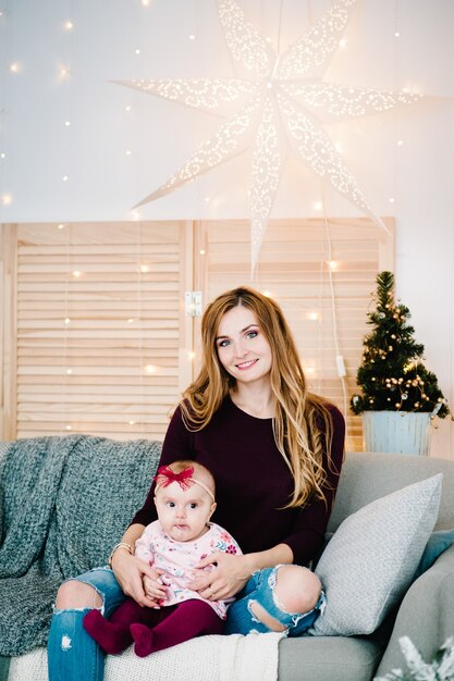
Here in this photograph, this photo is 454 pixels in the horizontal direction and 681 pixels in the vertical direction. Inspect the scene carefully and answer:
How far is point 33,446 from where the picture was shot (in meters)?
2.67

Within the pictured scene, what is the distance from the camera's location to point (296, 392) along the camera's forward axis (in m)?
2.19

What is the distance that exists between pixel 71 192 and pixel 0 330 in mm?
685

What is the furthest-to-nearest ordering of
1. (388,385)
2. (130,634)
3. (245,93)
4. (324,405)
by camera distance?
(245,93)
(388,385)
(324,405)
(130,634)

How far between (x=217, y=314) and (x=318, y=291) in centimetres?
126

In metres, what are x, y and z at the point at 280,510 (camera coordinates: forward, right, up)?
(2.05, 0.13, -0.42)

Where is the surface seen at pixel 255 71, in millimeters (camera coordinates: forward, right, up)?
(3389, 117, 1109)

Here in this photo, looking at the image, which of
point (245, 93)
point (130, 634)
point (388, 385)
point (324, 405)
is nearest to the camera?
point (130, 634)

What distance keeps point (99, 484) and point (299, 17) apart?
217cm

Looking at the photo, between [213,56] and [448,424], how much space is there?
6.07 ft

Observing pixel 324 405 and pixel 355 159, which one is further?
pixel 355 159

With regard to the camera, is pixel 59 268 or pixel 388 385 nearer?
pixel 388 385

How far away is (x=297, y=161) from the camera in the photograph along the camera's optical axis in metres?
3.47

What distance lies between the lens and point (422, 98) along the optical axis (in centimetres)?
326

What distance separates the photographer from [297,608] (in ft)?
5.77

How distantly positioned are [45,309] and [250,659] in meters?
2.24

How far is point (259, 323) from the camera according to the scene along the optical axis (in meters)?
2.22

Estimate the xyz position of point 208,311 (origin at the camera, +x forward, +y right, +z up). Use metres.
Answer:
(2.27, -0.05, 0.08)

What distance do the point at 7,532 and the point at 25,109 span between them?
200cm

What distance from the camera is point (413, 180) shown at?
342 centimetres

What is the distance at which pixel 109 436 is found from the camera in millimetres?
3557

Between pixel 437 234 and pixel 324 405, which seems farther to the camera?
pixel 437 234

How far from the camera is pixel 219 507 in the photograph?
2.10 meters
